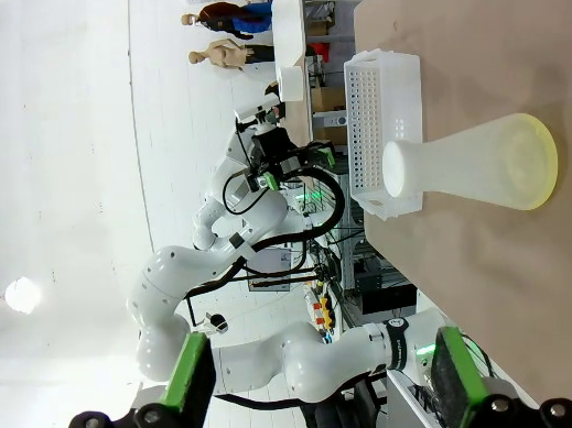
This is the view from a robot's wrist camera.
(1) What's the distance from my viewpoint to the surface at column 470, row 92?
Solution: The camera is 18.9 in from the surface at column 470, row 92.
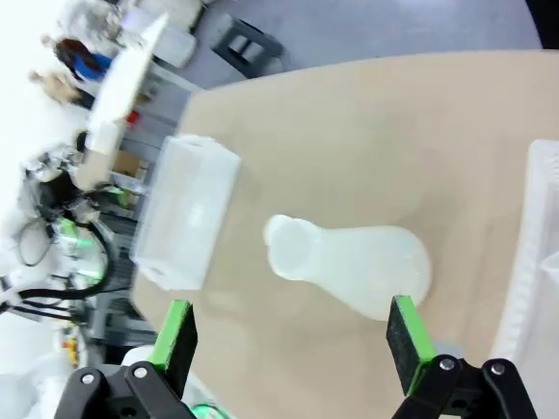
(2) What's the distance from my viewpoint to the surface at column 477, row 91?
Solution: The camera is 13.8 in from the surface at column 477, row 91.
